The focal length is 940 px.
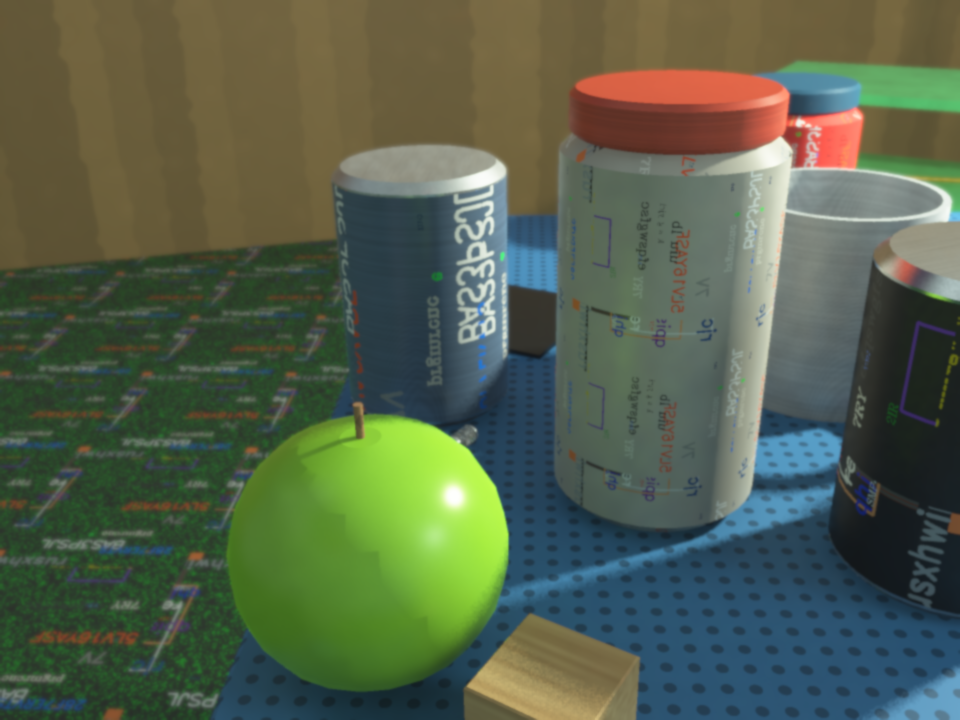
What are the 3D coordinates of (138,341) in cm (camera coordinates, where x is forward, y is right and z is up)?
(268.8, -97.9, 5.3)

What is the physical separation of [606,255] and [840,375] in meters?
0.158

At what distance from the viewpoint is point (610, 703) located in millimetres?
226

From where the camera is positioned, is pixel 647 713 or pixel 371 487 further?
pixel 647 713

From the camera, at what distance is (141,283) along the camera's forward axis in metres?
3.120

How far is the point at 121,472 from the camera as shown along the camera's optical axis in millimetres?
2048

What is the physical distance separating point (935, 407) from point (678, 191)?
97 mm

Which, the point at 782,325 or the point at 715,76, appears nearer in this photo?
the point at 715,76

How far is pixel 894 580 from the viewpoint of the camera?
0.297 metres

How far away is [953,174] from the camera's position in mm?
1630

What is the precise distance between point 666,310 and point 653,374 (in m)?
0.023

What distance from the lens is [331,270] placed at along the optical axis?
3.195 metres

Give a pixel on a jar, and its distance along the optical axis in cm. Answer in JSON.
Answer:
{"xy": [666, 291], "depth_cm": 29.4}

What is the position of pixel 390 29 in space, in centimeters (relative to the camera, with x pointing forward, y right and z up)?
(324.6, -31.0, 114.5)

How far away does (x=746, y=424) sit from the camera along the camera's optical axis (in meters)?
0.327

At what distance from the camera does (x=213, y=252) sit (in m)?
3.396

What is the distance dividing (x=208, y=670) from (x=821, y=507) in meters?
1.354

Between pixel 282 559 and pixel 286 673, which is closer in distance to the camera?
pixel 282 559
